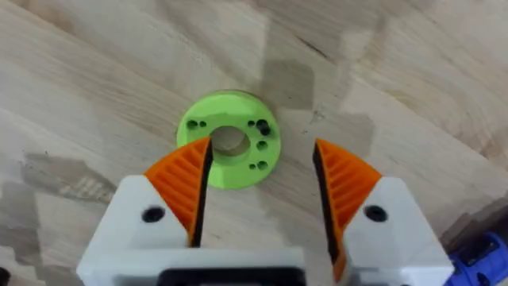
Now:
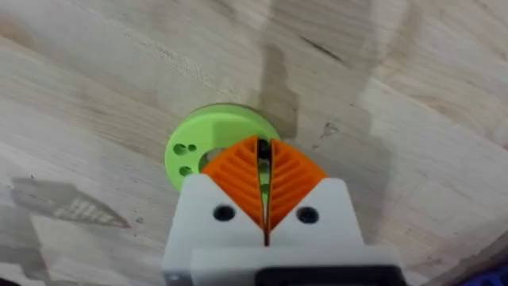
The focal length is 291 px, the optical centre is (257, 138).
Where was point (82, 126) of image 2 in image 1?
[102, 105]
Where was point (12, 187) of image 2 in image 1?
[24, 162]
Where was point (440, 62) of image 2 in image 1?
[404, 63]
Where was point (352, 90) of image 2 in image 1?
[336, 83]
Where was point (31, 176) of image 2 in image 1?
[45, 152]
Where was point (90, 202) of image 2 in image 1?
[97, 181]
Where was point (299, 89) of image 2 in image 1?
[294, 80]
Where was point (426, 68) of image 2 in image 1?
[394, 68]
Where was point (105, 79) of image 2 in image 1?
[131, 63]
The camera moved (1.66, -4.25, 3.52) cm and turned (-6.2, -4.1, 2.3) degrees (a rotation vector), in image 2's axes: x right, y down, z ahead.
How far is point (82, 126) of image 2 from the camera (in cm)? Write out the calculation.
Match in image 1: (102, 105)
Lens distortion: small
With the camera's turn undone = (102, 105) rotated by (6.2, 4.1, -2.3) degrees = (124, 80)
Parallax in y = 80 - 126 = -46 px
Pixels from centre = 80 - 138 = -58 px
Depth = (focal length * move down - pixels from centre * move ahead) / parallax = (291 * (-4.25) - (-58) * 3.52) / (-46) = (-1236.75 - (-204.16)) / (-46) = -1032.59 / (-46) = 22.4 cm
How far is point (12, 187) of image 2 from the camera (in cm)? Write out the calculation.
Match in image 1: (24, 162)
Lens distortion: small
With the camera's turn undone = (24, 162) rotated by (6.2, 4.1, -2.3) degrees = (58, 138)
Parallax in y = 138 - 187 = -49 px
Pixels from centre = 138 - 138 = 0 px
Depth = (focal length * move down - pixels from centre * move ahead) / parallax = (291 * (-4.25) - 0 * 3.52) / (-49) = (-1236.75 - 0) / (-49) = -1236.75 / (-49) = 25.2 cm
